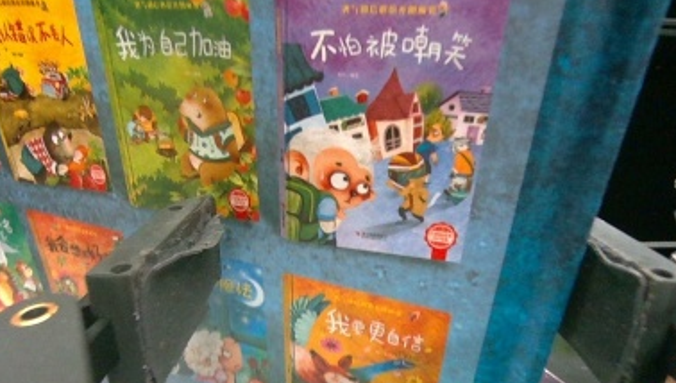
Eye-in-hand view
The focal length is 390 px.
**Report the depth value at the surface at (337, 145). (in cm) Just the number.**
8.8

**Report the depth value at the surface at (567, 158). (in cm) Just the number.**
7.4

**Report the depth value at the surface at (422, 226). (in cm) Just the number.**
8.8

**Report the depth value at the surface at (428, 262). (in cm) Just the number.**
9.0

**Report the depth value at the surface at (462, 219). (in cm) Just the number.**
8.5

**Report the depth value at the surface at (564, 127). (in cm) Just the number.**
7.3

